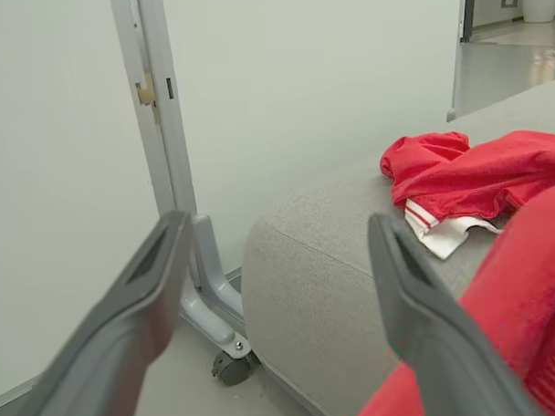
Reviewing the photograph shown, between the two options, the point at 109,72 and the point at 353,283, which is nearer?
the point at 353,283

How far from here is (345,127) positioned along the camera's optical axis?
107.9cm

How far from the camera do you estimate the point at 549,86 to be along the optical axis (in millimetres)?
1025

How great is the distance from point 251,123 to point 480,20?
412.9 centimetres

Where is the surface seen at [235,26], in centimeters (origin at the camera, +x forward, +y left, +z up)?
(80.1, 7.5, 33.0)

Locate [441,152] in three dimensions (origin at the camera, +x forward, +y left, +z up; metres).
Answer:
(0.548, -0.201, 0.068)

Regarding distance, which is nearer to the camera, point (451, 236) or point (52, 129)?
point (451, 236)

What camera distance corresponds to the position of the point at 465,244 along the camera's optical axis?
1.540 feet

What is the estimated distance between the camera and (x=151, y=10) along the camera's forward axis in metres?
0.693

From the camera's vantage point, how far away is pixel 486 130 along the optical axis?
769 millimetres

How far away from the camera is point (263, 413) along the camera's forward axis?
28.03 inches

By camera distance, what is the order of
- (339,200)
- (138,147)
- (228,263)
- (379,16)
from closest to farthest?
(339,200) < (138,147) < (228,263) < (379,16)

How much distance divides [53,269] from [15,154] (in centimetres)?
19.2

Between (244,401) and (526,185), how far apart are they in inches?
21.31

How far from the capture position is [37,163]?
0.640 m

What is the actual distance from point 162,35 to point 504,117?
2.063 feet

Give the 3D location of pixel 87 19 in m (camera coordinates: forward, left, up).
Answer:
(0.634, 0.277, 0.276)

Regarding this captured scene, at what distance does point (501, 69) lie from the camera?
9.811 feet

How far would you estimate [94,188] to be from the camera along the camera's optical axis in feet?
2.318

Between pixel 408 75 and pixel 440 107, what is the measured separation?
8.42 inches

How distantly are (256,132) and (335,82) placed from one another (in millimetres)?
244

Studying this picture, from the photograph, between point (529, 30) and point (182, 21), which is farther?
point (529, 30)

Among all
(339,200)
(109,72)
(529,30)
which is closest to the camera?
(339,200)
